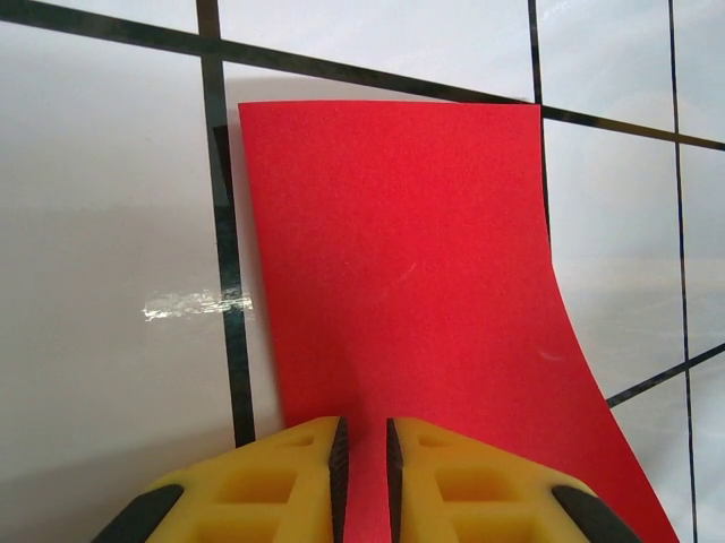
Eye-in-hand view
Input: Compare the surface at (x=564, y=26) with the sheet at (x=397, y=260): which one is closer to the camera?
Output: Looks like the sheet at (x=397, y=260).
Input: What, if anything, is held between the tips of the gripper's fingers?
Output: Nothing clearly visible.
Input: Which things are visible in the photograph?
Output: A red sheet, a white tiled surface with dark lines, and two yellow gripper fingers with black pads are visible.
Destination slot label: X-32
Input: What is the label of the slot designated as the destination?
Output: The destination slot is labelled X-32.
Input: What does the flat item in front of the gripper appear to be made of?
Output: It appears to be made of paper or thin card.
